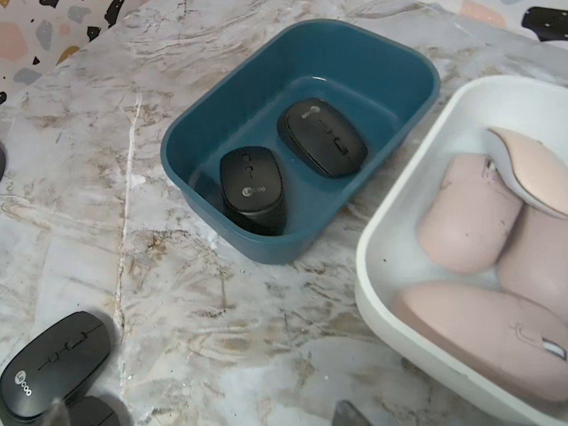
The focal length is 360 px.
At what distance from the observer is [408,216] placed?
0.34 metres

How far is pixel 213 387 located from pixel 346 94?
319 mm

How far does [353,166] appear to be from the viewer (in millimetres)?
360

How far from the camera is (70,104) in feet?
1.39

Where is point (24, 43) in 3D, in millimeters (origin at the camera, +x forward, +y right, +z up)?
(466, -388, 241)

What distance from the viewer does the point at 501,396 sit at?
225 mm

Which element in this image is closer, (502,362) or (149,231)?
(502,362)

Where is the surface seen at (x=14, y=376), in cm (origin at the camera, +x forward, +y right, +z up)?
(23.1, -20.6, -11.8)

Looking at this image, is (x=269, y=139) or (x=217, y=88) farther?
(x=269, y=139)

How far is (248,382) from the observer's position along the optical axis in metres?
0.27

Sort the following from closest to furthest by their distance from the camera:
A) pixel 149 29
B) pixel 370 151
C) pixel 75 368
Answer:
pixel 75 368 → pixel 370 151 → pixel 149 29

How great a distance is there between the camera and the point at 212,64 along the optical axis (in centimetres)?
46.1

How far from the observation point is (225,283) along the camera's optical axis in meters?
0.31

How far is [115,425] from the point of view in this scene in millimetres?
237

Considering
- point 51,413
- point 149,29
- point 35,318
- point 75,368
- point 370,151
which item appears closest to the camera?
point 51,413

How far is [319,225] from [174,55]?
0.34 metres

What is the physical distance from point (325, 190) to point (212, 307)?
0.15 meters

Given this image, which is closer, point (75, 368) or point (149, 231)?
point (75, 368)

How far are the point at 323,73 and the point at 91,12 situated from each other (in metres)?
0.40

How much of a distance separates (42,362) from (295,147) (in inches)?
11.34

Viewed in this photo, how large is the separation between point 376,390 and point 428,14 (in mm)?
432

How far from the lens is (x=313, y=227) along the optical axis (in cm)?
26.9

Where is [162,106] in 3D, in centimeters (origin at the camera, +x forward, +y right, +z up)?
(42.3, -15.3, 12.5)
